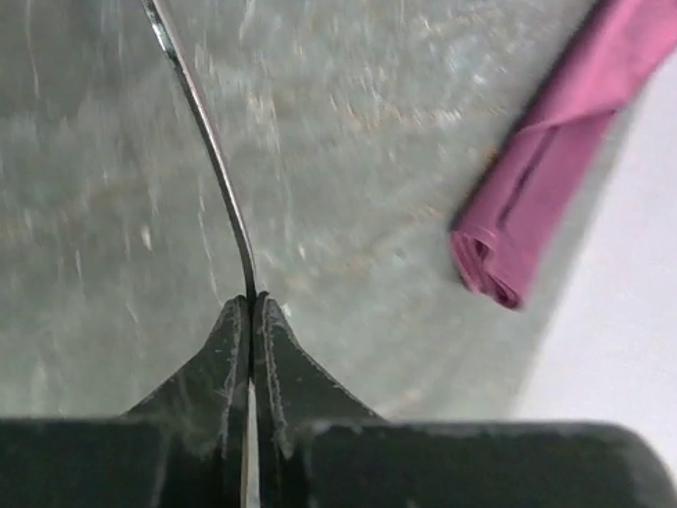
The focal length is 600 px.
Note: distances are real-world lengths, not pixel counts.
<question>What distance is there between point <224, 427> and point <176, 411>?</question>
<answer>0.9 cm.</answer>
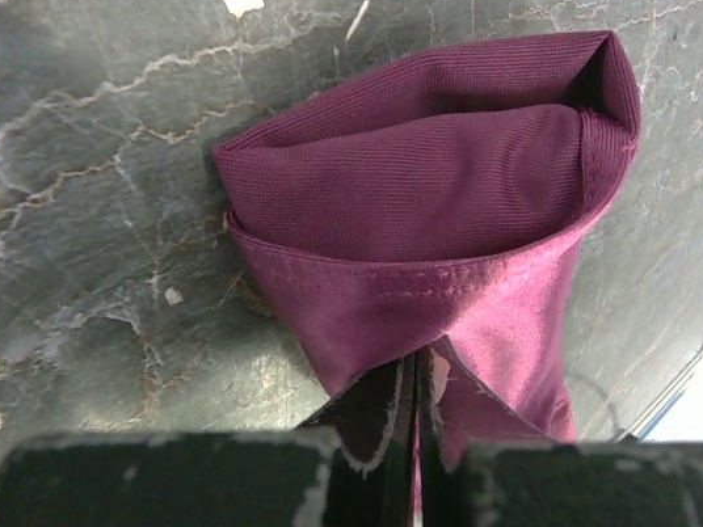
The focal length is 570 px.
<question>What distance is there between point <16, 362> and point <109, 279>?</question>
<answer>1.7 cm.</answer>
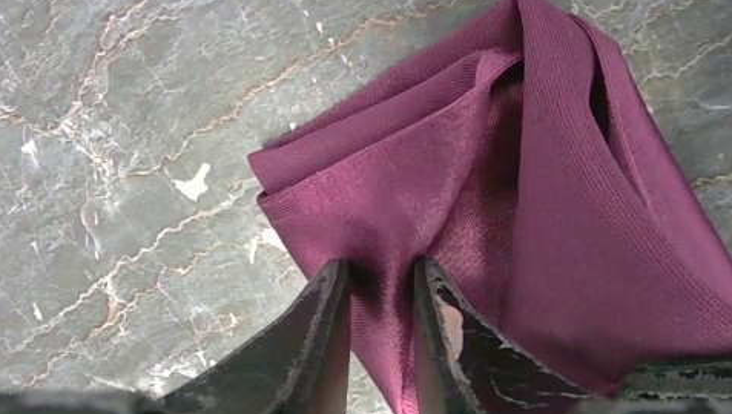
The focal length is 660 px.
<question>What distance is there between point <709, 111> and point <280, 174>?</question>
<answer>10.0 cm.</answer>
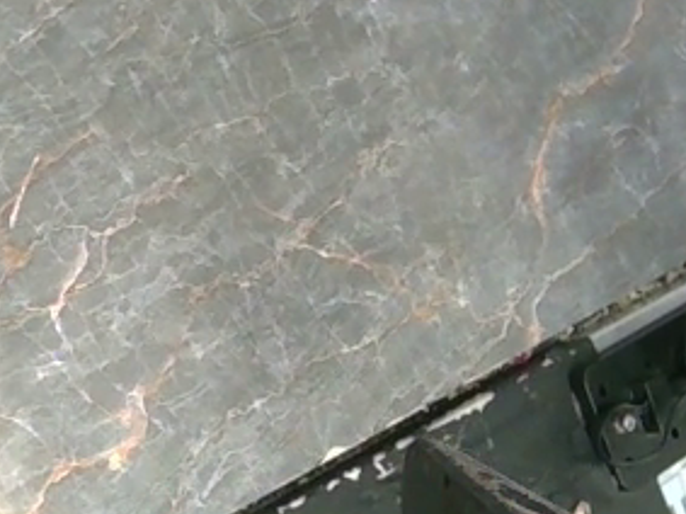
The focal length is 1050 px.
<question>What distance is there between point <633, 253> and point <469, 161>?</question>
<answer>12.2 cm.</answer>
